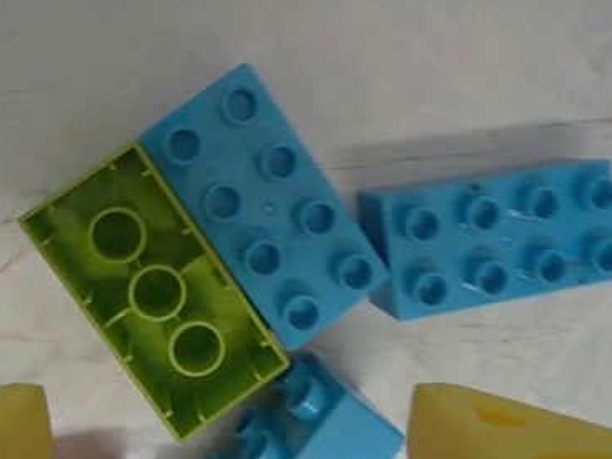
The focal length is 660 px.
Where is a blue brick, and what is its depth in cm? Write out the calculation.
Position in the image: (227, 152)
Edges: (191, 100), (340, 314)
Span in pixels = sqrt((340 - 191)^2 + (314 - 100)^2) = 261 px
True span: about 6.2 cm
Depth = focal length * true span / span in pixels = 660 * 6.2 / 261 = 15.7 cm
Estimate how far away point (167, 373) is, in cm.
15.4
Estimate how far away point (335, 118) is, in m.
0.176
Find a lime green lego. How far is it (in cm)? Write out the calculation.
Position in the image: (120, 240)
Edges: (77, 182), (233, 405)
Span in pixels = sqrt((233 - 77)^2 + (405 - 182)^2) = 272 px
True span: about 6.3 cm
Depth = focal length * true span / span in pixels = 660 * 6.3 / 272 = 15.3 cm
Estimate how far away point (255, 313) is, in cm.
15.0
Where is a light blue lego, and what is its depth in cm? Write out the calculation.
Position in the image: (468, 243)
Edges: (485, 177), (503, 300)
Span in pixels = sqrt((503 - 485)^2 + (300 - 177)^2) = 124 px
True span: about 3.1 cm
Depth = focal length * true span / span in pixels = 660 * 3.1 / 124 = 16.5 cm
